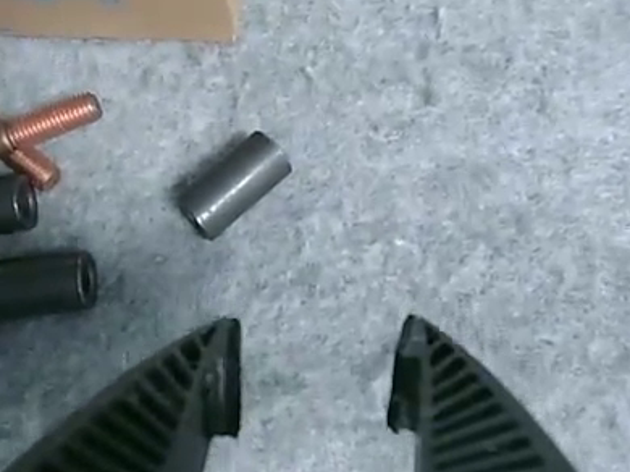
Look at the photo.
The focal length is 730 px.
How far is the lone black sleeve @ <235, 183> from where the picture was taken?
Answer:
21.8 centimeters.
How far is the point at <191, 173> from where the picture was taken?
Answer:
23.4 centimeters.
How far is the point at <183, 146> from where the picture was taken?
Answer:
23.7 centimeters.
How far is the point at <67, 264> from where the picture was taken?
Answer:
21.1 centimeters.
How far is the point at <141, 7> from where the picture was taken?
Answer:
22.8 centimeters.
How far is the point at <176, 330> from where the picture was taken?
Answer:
21.8 centimeters.
